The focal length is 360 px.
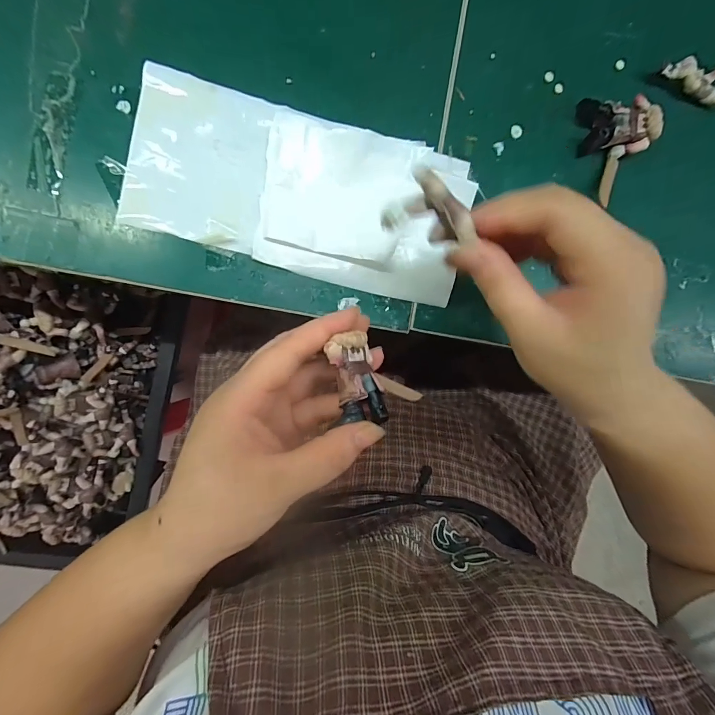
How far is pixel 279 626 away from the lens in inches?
7.02

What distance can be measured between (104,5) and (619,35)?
0.355 metres

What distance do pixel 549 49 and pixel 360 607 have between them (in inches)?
15.37

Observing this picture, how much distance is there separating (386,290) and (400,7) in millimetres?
190

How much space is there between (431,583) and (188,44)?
0.366 m

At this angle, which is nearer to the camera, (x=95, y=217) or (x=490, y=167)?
(x=95, y=217)

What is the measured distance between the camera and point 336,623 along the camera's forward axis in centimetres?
18.0

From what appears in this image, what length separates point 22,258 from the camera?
0.706 ft

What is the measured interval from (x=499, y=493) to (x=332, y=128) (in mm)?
333

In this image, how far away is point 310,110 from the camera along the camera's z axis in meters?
0.238

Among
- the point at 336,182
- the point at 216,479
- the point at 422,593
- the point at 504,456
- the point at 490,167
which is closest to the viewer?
the point at 216,479

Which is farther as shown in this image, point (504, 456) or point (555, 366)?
point (504, 456)

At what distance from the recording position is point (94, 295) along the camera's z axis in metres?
0.363

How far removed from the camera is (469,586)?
219 millimetres

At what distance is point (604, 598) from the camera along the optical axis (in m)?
0.219

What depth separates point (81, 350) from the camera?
0.376 meters

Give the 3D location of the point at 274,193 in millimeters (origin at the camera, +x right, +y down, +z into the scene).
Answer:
(-53, -106, 232)

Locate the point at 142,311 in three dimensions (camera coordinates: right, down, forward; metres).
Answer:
(-0.238, -0.051, 0.400)

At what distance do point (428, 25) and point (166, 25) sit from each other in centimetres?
17.0

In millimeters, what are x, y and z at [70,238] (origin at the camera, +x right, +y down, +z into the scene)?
(-174, -72, 219)

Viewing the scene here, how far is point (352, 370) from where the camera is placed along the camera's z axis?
19.2 cm

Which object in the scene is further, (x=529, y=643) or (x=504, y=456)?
(x=504, y=456)

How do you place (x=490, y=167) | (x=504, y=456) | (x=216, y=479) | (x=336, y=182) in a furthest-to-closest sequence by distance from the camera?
(x=504, y=456) → (x=490, y=167) → (x=336, y=182) → (x=216, y=479)
